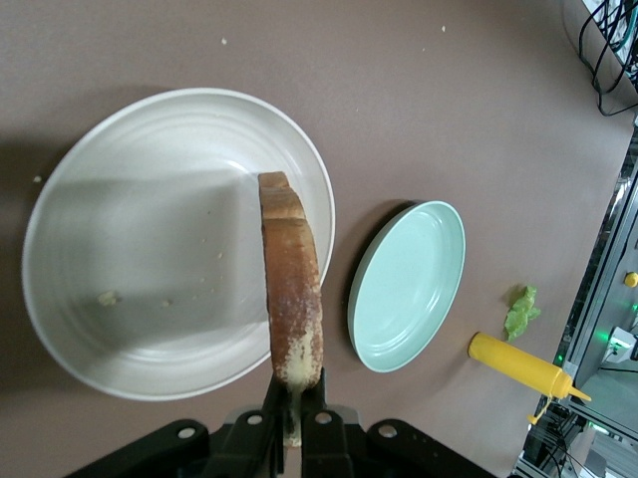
<question>Tell me how far it is between the point at (572, 357) and the point at (111, 211). Answer in metres. Tell me briefly.</question>
<answer>Looks like 2.097 m.</answer>
<question>How far is it from the point at (256, 191) over to the point at (31, 263), in metres? Tell me briefly.</question>
<answer>Straight line: 0.138 m.</answer>
<question>Depth reading at the point at (99, 290), in metres? Tell me briefly.</question>
<answer>Depth: 0.221 m.</answer>
<question>How far does the point at (572, 357) lie from the point of view of this shot, in metres? Tell me briefly.</question>
<answer>I'd estimate 1.780 m.</answer>
<question>Farther one, the point at (419, 464) or the point at (167, 265)? Tell me briefly.</question>
<answer>The point at (167, 265) lies farther out.</answer>
<question>Range to the point at (111, 211), in metres? Tell me briefly.</question>
<answer>It's 0.213 m away.</answer>
<question>I want to know how far the point at (167, 265) is from the point at (99, 290). Answer in metres. Tell me briefly.</question>
<answer>Just about 0.041 m.</answer>
